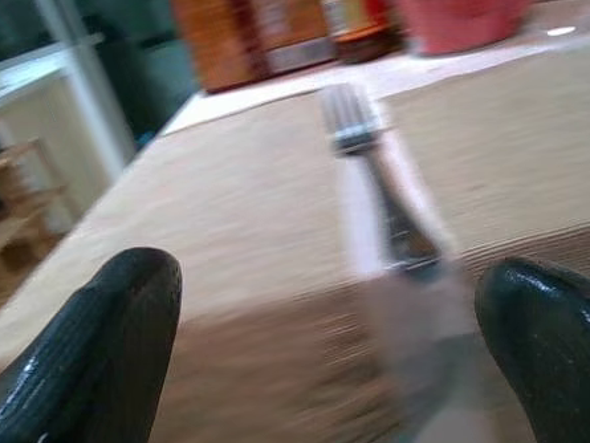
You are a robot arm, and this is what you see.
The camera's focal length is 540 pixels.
| camera depth of the spot at pixel <361, 16> (metres) | 0.518 |
| sensor-to-spot at pixel <483, 190> distance (metres) | 0.228 |
| viewer distance to the spot at pixel <341, 0> (metres) | 0.515 |
| camera-to-spot at pixel <230, 409> distance (metres) | 0.220 |
| distance camera to the spot at pixel <389, 220> (metres) | 0.229 |
| depth of the spot at pixel <566, 134> (metres) | 0.249 |
| depth reading for the spot at pixel <574, 162> (metres) | 0.224 |
